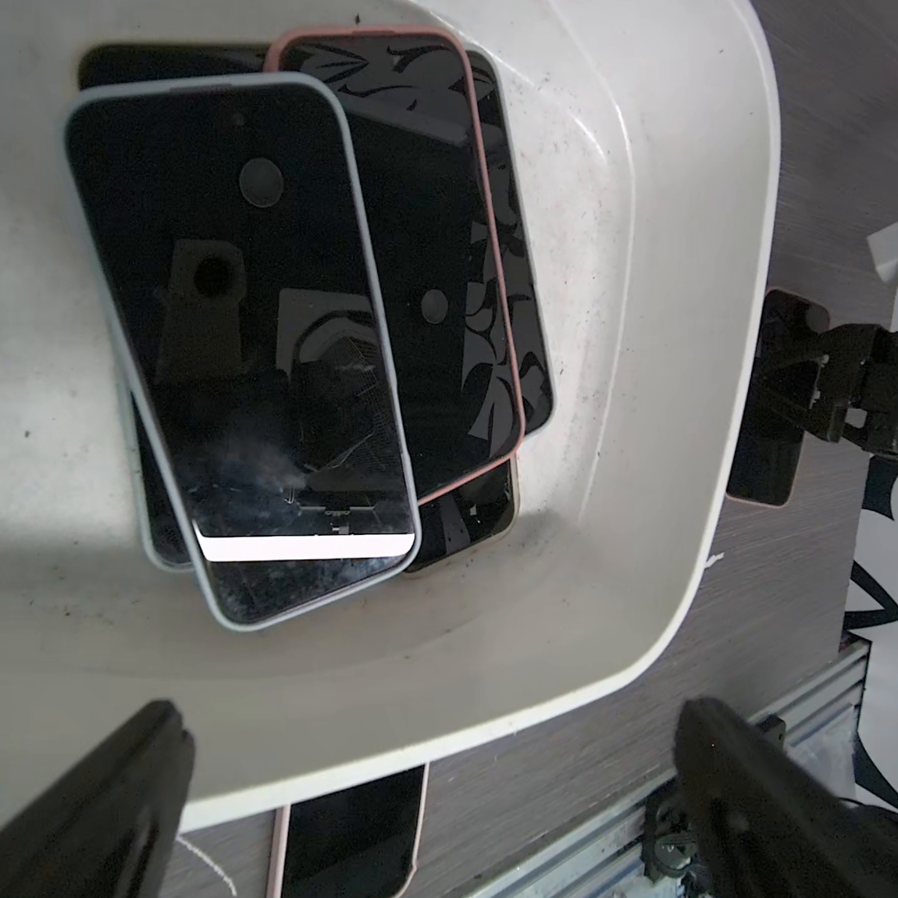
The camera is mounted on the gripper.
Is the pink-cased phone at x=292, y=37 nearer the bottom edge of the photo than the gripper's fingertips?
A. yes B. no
B
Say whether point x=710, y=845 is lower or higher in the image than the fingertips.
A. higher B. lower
B
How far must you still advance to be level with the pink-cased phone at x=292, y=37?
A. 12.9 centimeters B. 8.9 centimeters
A
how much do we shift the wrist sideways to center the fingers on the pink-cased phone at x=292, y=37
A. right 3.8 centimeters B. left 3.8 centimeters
B
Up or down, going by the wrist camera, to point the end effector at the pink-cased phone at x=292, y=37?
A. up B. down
A
